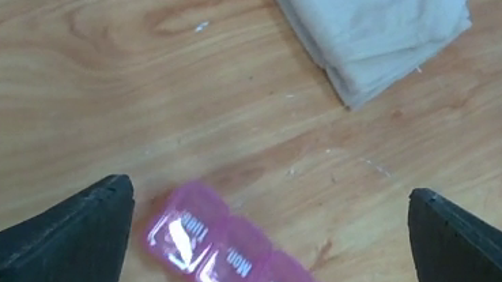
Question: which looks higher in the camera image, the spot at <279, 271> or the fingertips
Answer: The fingertips.

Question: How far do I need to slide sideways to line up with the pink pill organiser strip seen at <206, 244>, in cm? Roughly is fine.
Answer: 3 cm to the left.

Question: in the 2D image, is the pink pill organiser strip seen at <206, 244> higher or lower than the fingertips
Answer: Lower.

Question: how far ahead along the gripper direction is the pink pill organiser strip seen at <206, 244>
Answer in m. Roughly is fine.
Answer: 0.04 m.

